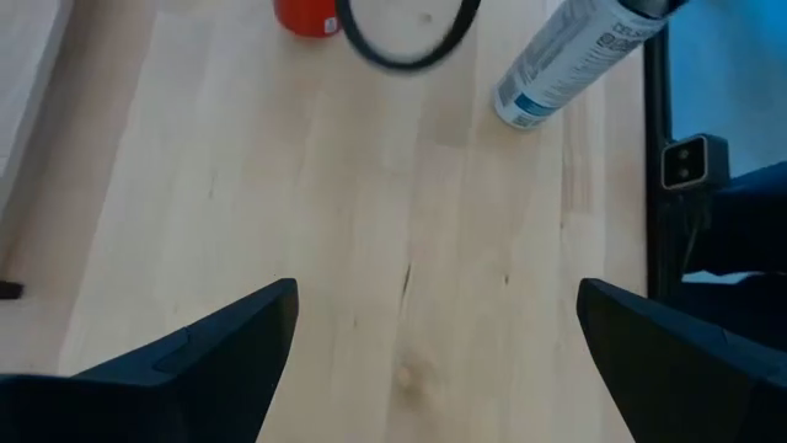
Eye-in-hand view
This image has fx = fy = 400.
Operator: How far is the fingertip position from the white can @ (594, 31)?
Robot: About 0.226 m.
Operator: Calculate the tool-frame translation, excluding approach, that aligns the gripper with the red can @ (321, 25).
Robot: Left by 0.075 m, up by 0.100 m.
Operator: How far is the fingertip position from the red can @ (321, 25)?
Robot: About 0.301 m.
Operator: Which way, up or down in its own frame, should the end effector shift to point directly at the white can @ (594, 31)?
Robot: Up.
